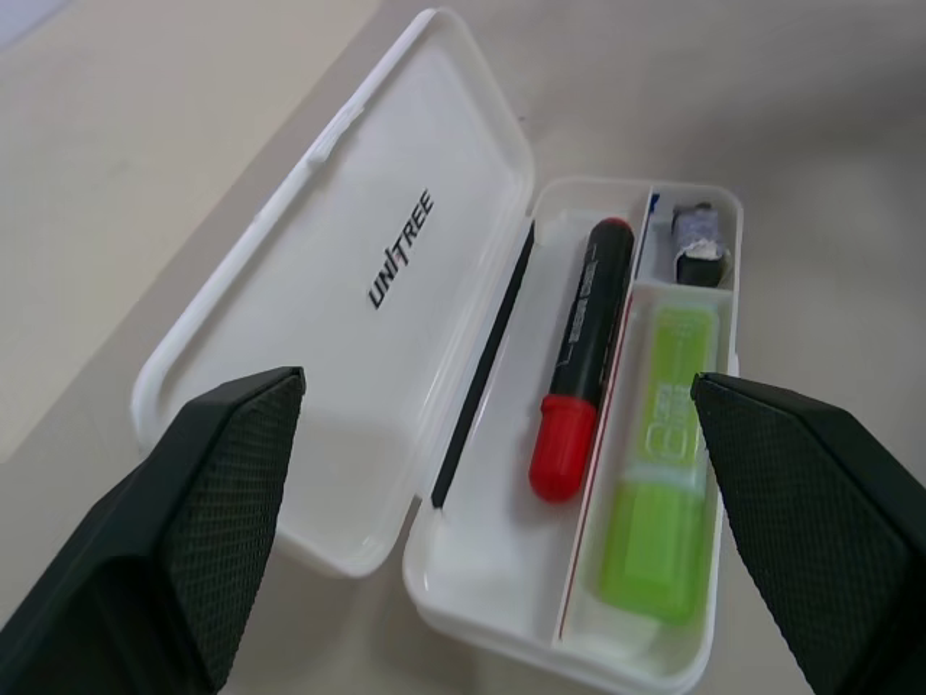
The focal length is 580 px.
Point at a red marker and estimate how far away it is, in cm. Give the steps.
Pixel: (579, 356)
Edge pixels: (558, 355), (605, 365)
Size in pixels = √((605 - 558)² + (365 - 355)²) = 48 px
True size ≈ 1.7 cm
Depth = focal length × true size / size in pixels = 580 × 1.7 / 48 = 20.5 cm
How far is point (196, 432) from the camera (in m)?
0.07
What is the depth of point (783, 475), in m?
0.07
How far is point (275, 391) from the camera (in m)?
0.09
